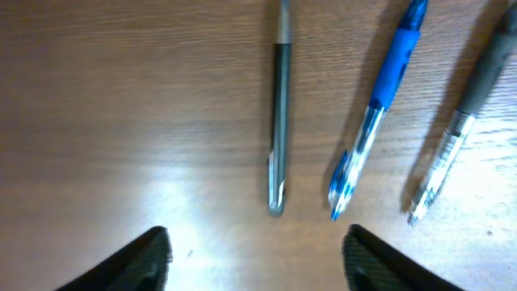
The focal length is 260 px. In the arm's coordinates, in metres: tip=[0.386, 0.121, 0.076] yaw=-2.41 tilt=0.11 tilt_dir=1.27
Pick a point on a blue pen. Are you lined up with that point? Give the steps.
Blue pen: at (347, 173)
Where the gripper would land: (270, 137)
Gap right in the picture ≈ 0.052 m
Gap up in the picture ≈ -0.023 m
Picture right, in the arm's axes = (cos(yaw), sin(yaw)) = (cos(-2.41), sin(-2.41)) = (-0.744, -0.668)
Picture up, in the arm's axes = (-sin(yaw), cos(yaw)) = (0.668, -0.744)
Move = gap right × picture right + gap up × picture up = 0.052 × (-0.744, -0.668) + (-0.023) × (0.668, -0.744) = (-0.054, -0.018) m
Goal = tip + move = (0.386, 0.121) + (-0.054, -0.018) = (0.332, 0.103) m
Distance to move = √((-0.054)² + (-0.018)²) = 0.057 m
Lined up (within 0.02 m)? 0.057 ≥ 0.02, so no
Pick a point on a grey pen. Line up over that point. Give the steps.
Grey pen: at (490, 63)
Where the gripper would land: (270, 137)
Gap right in the picture ≈ 0.108 m
Gap up in the picture ≈ 0.050 m
Picture right, in the arm's axes = (cos(yaw), sin(yaw)) = (cos(-2.41), sin(-2.41)) = (-0.744, -0.668)
Picture up, in the arm's axes = (-sin(yaw), cos(yaw)) = (0.668, -0.744)
Move = gap right × picture right + gap up × picture up = 0.108 × (-0.744, -0.668) + 0.050 × (0.668, -0.744) = (-0.047, -0.109) m
Goal = tip + move = (0.386, 0.121) + (-0.047, -0.109) = (0.339, 0.012) m
Distance to move = √((-0.047)² + (-0.109)²) = 0.119 m
Lined up before moving (within 0.02 m)? 0.119 ≥ 0.02, so no
